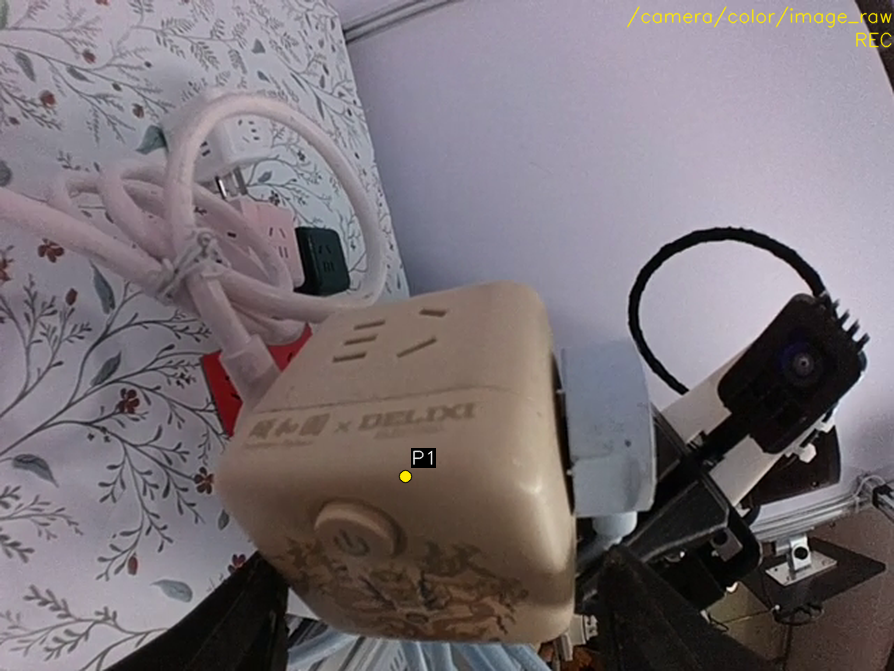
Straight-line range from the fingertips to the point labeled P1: 47 mm.
